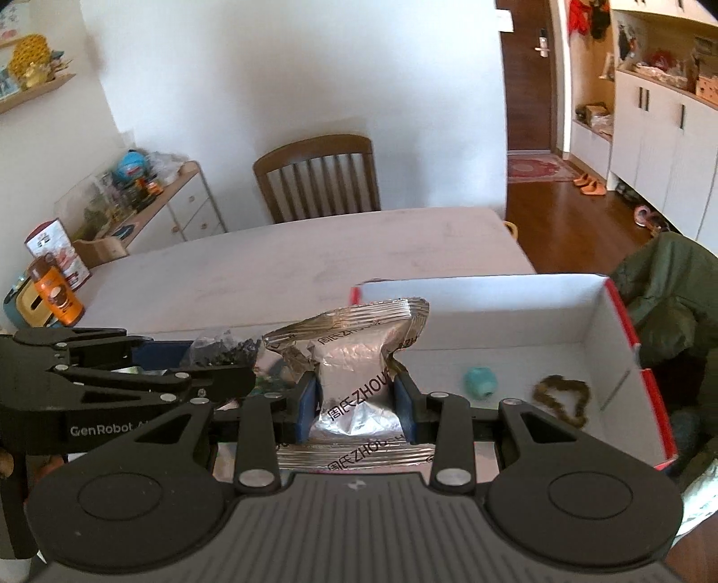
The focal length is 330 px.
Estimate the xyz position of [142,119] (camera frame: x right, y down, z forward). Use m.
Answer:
(-0.930, -0.782, 1.081)

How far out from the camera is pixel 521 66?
2.04 m

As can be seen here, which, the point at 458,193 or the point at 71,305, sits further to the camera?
the point at 458,193

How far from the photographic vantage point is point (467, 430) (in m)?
0.07

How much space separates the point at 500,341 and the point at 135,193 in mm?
1319

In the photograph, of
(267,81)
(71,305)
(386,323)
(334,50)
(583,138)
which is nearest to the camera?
(386,323)

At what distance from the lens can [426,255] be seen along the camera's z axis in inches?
21.15

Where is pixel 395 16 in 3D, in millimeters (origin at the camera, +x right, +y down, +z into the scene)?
(135, -978, 848)

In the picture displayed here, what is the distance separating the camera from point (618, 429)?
0.23 m

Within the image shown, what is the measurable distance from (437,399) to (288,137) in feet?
4.32

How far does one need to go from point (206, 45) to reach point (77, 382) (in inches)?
52.95

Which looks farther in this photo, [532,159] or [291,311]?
[532,159]

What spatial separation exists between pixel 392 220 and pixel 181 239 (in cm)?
87.7

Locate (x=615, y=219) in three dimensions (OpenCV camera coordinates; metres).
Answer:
(1.725, -0.534, 1.696)

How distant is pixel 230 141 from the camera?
1196 millimetres

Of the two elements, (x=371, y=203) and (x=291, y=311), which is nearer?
(x=291, y=311)

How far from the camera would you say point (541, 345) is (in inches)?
14.32

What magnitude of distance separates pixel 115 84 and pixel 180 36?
384 millimetres

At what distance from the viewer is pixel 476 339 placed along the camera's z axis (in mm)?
375

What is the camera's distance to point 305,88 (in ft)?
3.46

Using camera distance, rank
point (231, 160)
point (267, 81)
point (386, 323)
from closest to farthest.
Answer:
point (386, 323), point (267, 81), point (231, 160)

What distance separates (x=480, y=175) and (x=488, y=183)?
0.05 metres

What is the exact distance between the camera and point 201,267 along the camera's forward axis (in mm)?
656
